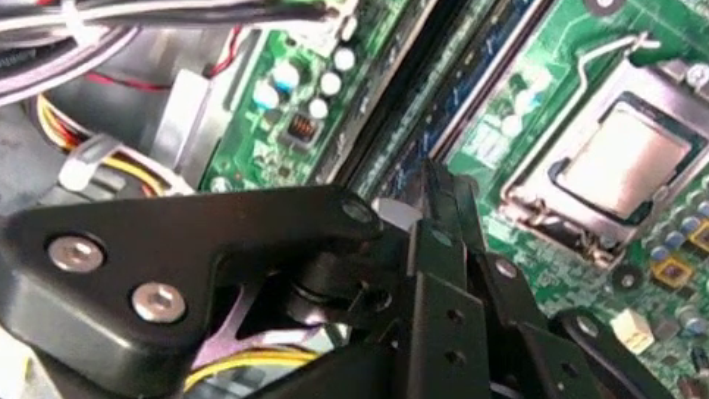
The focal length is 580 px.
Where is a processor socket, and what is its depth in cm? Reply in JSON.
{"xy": [611, 165], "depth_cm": 18.9}
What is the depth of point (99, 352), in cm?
6.9
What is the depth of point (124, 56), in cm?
19.9
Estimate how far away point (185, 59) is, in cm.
19.7
